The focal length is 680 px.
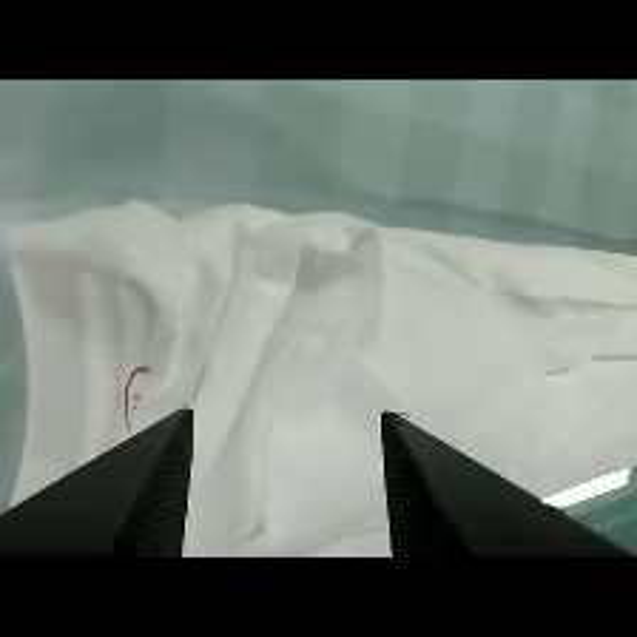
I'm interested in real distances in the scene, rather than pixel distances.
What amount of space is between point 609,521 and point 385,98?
0.383 meters

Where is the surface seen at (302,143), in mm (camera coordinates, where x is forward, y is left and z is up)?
(261, -2, 71)

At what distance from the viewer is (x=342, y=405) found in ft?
1.000

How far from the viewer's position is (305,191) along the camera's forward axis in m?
0.267

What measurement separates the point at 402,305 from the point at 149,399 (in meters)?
0.131

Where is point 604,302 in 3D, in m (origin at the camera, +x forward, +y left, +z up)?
(0.438, -0.197, 0.017)

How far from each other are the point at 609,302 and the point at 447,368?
161mm

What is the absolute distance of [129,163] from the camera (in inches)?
8.63

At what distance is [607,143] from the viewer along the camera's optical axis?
1.315 feet

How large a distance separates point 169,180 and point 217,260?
1.35 inches

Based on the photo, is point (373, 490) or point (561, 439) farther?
point (561, 439)

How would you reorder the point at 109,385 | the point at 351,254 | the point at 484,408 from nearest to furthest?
the point at 109,385
the point at 351,254
the point at 484,408

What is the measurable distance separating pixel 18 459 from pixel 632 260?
1.302ft

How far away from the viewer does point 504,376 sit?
38.2 centimetres

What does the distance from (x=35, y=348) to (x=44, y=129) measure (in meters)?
0.066

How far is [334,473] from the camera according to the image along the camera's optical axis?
1.019 ft

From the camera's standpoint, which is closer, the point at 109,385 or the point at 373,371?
the point at 109,385

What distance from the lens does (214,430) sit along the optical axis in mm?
264

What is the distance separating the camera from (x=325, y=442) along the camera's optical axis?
0.994ft

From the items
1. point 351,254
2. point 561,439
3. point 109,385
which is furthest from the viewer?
point 561,439

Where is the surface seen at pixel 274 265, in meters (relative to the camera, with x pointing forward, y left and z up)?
(0.266, 0.009, 0.025)

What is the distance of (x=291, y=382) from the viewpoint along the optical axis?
283 mm
